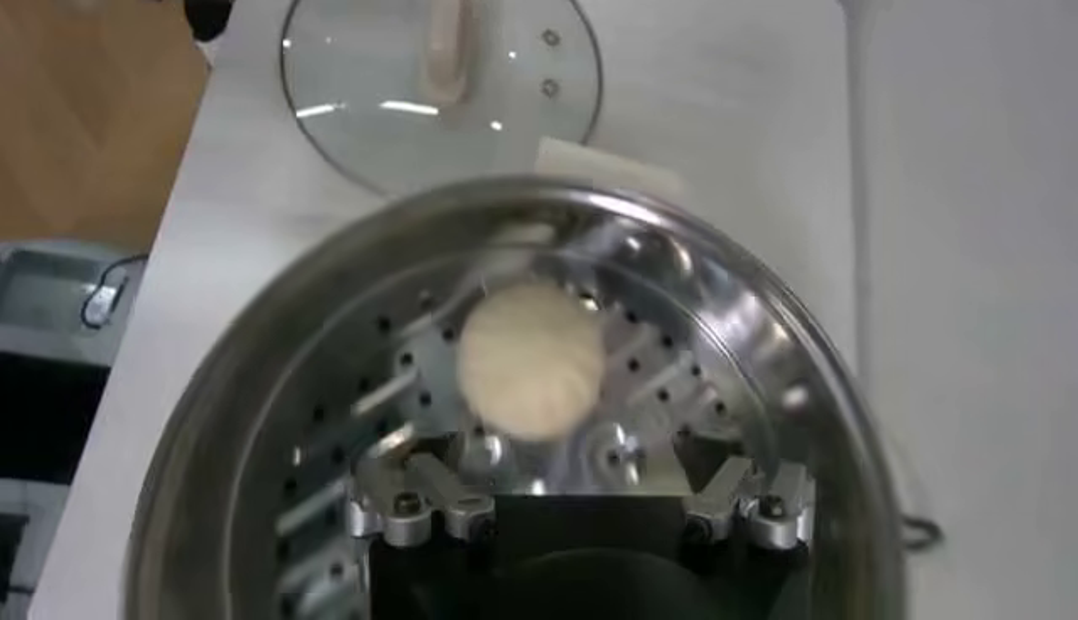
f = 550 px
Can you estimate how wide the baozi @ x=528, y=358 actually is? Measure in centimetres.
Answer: 7.4 centimetres.
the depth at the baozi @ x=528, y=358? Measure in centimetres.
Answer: 25.3 centimetres.
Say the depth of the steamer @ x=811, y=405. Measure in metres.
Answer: 0.250 metres.
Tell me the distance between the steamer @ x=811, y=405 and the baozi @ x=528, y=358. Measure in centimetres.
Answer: 13.1 centimetres.
